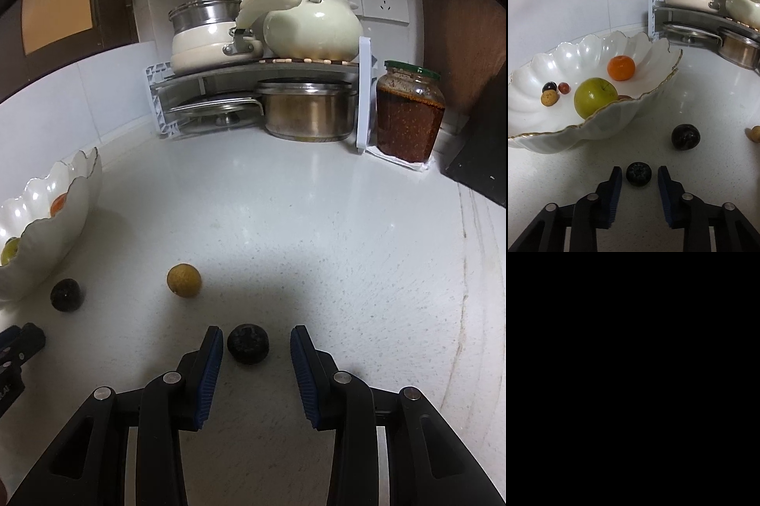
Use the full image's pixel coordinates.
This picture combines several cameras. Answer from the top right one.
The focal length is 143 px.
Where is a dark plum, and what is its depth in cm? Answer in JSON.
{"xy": [685, 137], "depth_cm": 12.9}
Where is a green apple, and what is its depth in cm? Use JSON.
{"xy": [594, 97], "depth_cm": 13.0}
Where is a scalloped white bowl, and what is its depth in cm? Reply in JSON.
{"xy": [599, 124], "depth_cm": 9.2}
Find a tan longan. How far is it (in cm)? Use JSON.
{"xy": [758, 133], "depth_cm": 13.3}
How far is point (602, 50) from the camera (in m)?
0.250
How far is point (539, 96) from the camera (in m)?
0.200
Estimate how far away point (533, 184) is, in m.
0.118
